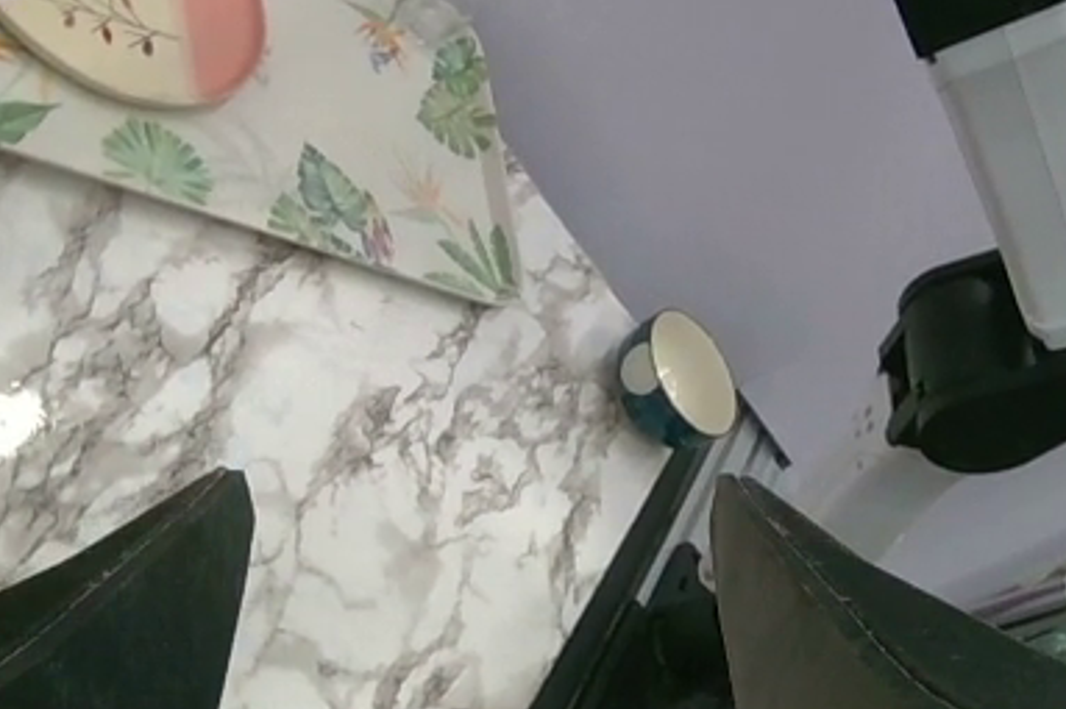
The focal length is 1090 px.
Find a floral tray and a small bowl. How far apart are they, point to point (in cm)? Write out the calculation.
Floral tray: at (382, 137), depth ≈ 82.9 cm
Small bowl: at (683, 376), depth ≈ 88.6 cm
Offset in the image plane ≈ 29.9 cm
Depth offset = 88.6 - 82.9 = 5.7 cm
Straight-line distance = √(offset in the image plane² + depth offset²) = √(29.9² + 5.7²) = 30.4 cm
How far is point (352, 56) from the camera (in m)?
0.841
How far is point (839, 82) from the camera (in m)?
0.878
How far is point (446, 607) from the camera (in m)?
0.686
